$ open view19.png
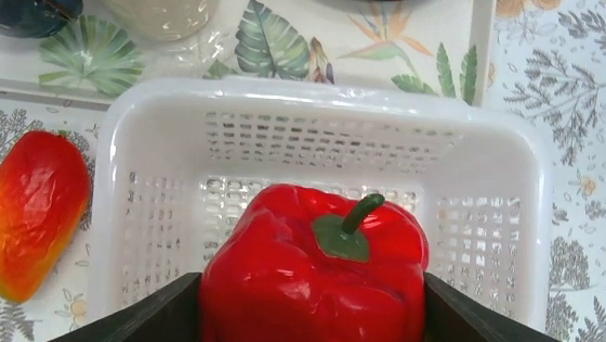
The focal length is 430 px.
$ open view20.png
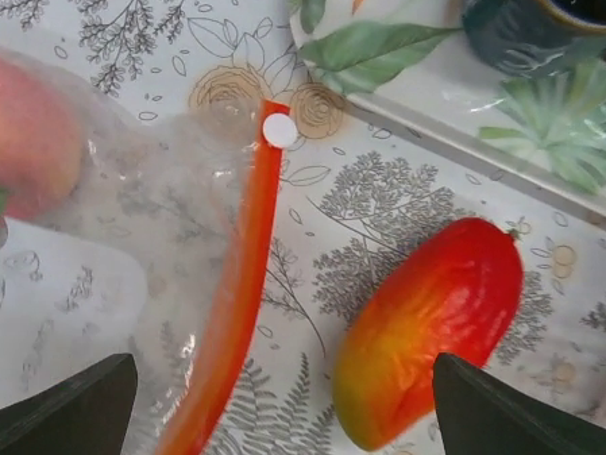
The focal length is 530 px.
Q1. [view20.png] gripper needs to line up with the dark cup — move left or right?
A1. Right

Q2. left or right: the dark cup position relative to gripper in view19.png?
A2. Left

